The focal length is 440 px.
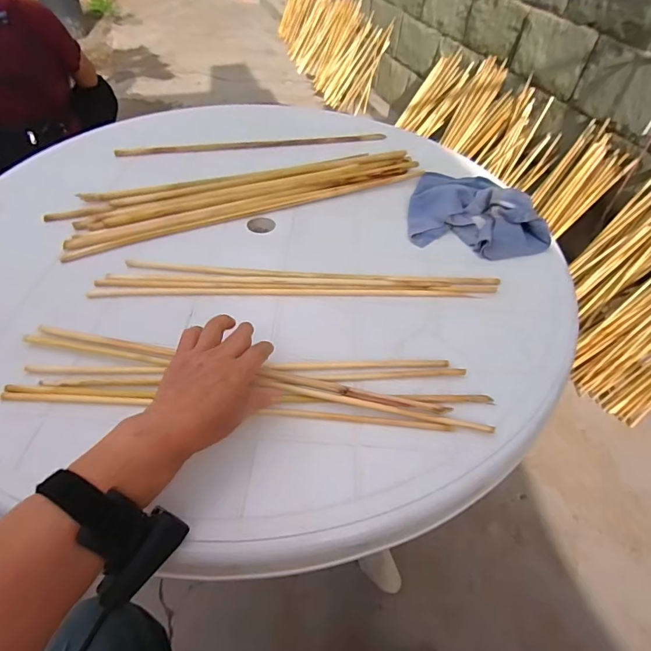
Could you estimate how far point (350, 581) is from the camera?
91.6 cm

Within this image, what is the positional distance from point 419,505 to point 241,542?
155 millimetres

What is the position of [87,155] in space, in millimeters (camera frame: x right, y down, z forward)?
(-386, -277, 711)

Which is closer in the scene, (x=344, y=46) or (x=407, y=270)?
(x=407, y=270)

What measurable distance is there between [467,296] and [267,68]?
2.417 meters

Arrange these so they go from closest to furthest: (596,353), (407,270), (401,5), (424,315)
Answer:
(424,315) < (407,270) < (596,353) < (401,5)

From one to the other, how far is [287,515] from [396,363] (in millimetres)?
200

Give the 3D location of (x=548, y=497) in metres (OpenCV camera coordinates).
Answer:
(0.535, 0.413, 1.052)

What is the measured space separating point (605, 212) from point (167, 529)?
4.551 ft

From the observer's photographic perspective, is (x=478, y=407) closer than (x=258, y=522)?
No

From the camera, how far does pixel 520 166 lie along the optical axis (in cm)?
148.6

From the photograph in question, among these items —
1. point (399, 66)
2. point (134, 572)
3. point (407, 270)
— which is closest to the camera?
point (134, 572)

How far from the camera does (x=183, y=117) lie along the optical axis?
86.6 centimetres

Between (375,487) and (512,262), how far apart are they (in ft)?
1.258

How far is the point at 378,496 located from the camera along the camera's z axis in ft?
1.250

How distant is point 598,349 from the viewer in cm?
121.7

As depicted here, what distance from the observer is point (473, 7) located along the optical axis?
1.558 meters

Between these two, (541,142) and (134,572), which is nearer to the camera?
(134,572)

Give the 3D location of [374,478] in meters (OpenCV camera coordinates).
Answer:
(0.044, 0.137, 0.393)

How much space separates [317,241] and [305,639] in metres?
0.760

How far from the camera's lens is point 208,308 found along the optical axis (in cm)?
51.8

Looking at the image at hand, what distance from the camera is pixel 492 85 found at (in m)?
1.553

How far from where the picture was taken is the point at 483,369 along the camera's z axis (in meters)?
0.486
